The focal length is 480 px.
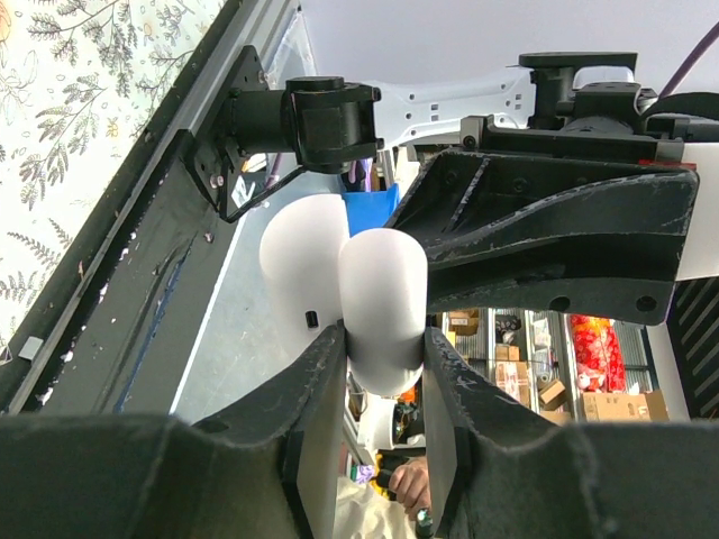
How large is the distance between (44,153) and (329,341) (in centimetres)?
26.2

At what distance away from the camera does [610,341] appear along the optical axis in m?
3.983

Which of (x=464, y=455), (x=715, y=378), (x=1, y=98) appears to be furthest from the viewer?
(x=715, y=378)

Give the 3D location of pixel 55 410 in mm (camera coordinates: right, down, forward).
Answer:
(-185, 86, 304)

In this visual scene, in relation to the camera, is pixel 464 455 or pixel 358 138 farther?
pixel 358 138

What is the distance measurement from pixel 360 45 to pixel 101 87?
19.94 inches

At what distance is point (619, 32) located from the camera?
2.213 ft

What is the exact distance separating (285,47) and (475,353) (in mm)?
3924

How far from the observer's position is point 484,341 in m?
4.244

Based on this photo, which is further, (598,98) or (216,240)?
(216,240)

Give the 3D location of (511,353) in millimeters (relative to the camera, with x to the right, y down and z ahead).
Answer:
(1335, 732, 4138)

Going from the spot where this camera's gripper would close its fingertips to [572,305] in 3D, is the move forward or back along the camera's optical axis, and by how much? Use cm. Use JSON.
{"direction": "forward", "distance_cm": 3.8}

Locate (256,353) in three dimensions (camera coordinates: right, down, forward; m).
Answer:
(-0.121, 0.099, 0.581)

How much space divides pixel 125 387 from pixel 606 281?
0.332 meters

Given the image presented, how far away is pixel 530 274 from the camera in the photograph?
18.2 cm

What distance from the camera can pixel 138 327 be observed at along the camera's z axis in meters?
0.376

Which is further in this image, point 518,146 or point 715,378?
point 715,378

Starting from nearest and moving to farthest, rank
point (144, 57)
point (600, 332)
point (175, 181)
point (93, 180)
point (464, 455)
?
point (464, 455), point (93, 180), point (144, 57), point (175, 181), point (600, 332)

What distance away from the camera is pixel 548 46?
0.709 meters

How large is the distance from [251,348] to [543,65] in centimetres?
45.3

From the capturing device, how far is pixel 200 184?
0.452 meters

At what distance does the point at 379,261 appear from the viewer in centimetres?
12.0

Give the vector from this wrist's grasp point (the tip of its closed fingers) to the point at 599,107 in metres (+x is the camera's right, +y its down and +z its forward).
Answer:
(0.139, -0.119, 0.136)

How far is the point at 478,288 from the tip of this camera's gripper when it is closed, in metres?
0.049

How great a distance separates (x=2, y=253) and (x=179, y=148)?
0.185 metres

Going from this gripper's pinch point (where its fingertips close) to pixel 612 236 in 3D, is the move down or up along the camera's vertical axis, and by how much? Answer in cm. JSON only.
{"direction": "up", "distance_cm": 3.3}

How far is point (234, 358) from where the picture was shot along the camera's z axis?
0.525 meters
